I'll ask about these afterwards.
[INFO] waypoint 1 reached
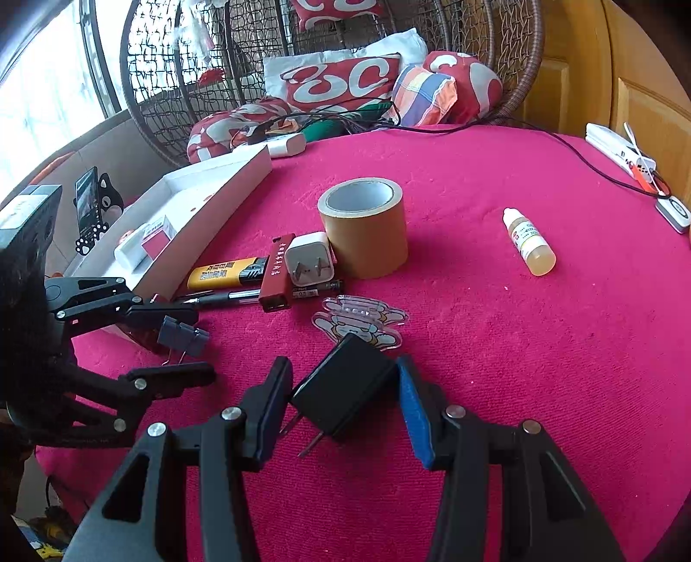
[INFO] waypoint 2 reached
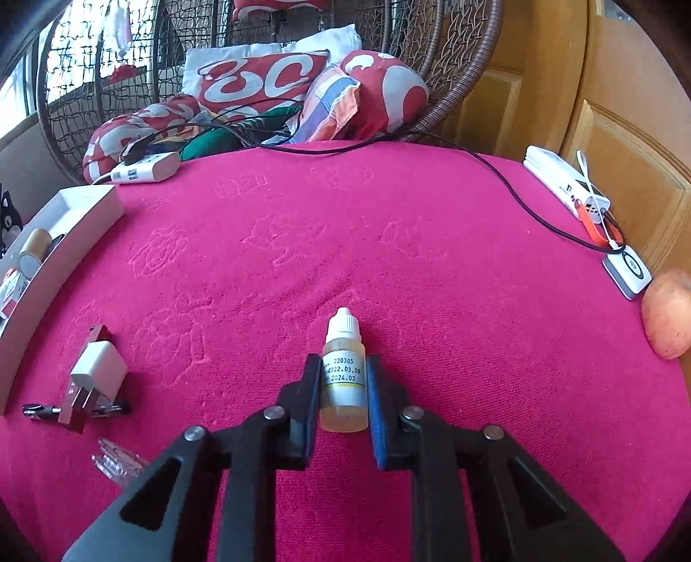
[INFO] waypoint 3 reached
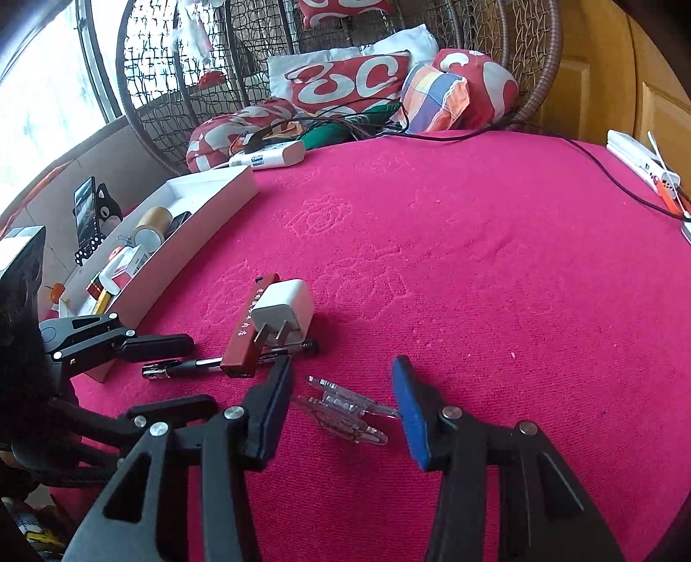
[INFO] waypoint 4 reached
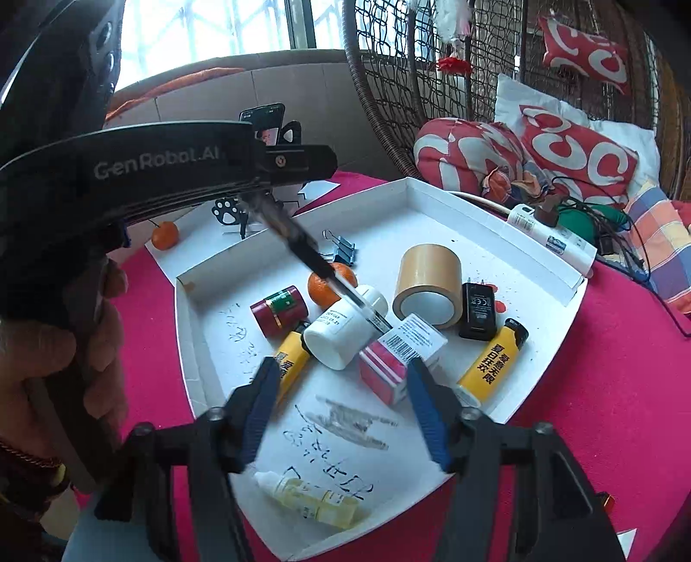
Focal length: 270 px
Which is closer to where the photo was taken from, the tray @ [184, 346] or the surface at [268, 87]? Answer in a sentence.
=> For the tray @ [184, 346] versus the surface at [268, 87], closer to the camera is the tray @ [184, 346].
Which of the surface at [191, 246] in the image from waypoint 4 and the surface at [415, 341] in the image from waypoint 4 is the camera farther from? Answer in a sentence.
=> Of the surface at [191, 246] in the image from waypoint 4 and the surface at [415, 341] in the image from waypoint 4, the more distant from the viewpoint is the surface at [191, 246] in the image from waypoint 4.
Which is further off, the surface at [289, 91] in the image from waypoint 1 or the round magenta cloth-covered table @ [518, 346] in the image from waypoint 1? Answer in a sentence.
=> Between the surface at [289, 91] in the image from waypoint 1 and the round magenta cloth-covered table @ [518, 346] in the image from waypoint 1, the one lying at greater depth is the surface at [289, 91] in the image from waypoint 1.
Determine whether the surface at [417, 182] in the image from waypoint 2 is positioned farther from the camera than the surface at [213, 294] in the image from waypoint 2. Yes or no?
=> Yes
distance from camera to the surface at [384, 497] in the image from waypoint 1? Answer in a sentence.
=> In camera coordinates, the surface at [384, 497] in the image from waypoint 1 has a depth of 9 centimeters.
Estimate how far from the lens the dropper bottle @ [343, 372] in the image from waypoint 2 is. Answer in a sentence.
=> The dropper bottle @ [343, 372] in the image from waypoint 2 is at a depth of 11 centimeters.
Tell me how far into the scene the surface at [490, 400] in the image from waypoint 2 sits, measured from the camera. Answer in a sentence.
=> The camera depth at the surface at [490, 400] in the image from waypoint 2 is 11 centimeters.
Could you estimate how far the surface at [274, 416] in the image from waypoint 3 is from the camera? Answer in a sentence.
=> Seen from the camera, the surface at [274, 416] in the image from waypoint 3 lies at a depth of 8 centimeters.
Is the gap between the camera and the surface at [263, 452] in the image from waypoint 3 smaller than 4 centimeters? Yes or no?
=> No
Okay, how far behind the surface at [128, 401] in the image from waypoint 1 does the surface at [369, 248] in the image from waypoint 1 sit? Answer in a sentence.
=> The front-to-back separation from the surface at [128, 401] in the image from waypoint 1 back to the surface at [369, 248] in the image from waypoint 1 is 6 centimeters.
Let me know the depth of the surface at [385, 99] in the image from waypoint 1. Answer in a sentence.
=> As far as I can tell, the surface at [385, 99] in the image from waypoint 1 is 61 centimeters from the camera.
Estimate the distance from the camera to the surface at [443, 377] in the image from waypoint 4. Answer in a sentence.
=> Relative to the camera, the surface at [443, 377] in the image from waypoint 4 sits at a depth of 17 centimeters.
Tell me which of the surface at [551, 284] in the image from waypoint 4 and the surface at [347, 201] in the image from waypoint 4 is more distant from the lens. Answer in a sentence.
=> In terms of distance to the camera, between the surface at [551, 284] in the image from waypoint 4 and the surface at [347, 201] in the image from waypoint 4 the larger belongs to the surface at [347, 201] in the image from waypoint 4.
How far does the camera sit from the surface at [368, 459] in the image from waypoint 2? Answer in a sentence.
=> The camera sees the surface at [368, 459] in the image from waypoint 2 at a depth of 10 centimeters.
